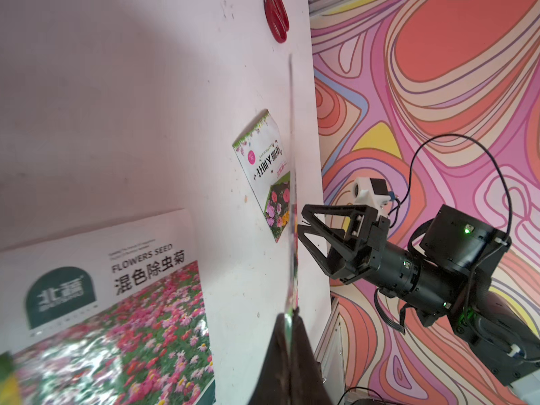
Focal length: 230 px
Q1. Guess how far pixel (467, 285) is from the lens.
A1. 10.0 inches.

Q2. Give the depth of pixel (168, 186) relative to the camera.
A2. 7.2 inches.

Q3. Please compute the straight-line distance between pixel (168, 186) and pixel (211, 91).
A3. 4.0 inches.

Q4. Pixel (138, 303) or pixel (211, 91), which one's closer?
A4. Pixel (138, 303).

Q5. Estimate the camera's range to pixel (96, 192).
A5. 5.5 inches.

